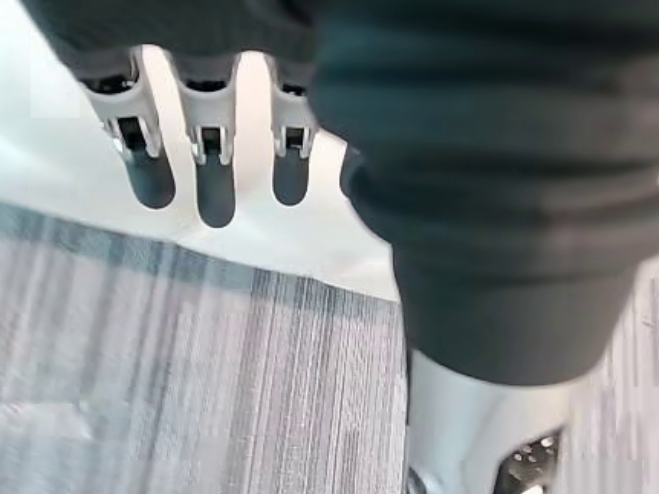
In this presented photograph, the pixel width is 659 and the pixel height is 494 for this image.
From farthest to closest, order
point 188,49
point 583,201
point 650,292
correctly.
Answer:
1. point 650,292
2. point 188,49
3. point 583,201

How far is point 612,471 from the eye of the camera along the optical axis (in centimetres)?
112.6

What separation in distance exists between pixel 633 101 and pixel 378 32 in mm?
23

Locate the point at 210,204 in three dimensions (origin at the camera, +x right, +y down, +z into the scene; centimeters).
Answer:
(-5.1, -1.9, 19.9)

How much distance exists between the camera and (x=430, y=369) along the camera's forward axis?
0.192 ft

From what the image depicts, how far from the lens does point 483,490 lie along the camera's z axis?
0.064 meters

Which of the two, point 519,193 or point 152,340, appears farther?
point 152,340

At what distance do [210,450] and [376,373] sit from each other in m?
0.311

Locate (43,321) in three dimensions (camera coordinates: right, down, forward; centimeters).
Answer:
(-32.9, 8.5, 50.3)

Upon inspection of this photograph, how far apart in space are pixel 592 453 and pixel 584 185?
1288mm

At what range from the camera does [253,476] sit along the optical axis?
0.608 m

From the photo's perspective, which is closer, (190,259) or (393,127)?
(393,127)

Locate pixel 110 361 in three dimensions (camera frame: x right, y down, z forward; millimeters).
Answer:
(-266, 138, 532)

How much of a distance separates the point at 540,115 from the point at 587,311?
0.021 m

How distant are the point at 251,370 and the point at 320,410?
13.6 centimetres

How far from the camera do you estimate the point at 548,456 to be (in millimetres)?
63

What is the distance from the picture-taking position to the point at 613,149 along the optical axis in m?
0.046

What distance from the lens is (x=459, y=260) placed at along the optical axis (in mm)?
50

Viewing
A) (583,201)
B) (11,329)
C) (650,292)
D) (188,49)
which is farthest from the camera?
(650,292)

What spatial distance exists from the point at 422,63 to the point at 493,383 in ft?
0.115

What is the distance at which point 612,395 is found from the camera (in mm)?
1190

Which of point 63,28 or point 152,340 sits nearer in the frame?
point 63,28

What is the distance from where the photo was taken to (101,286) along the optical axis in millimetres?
545
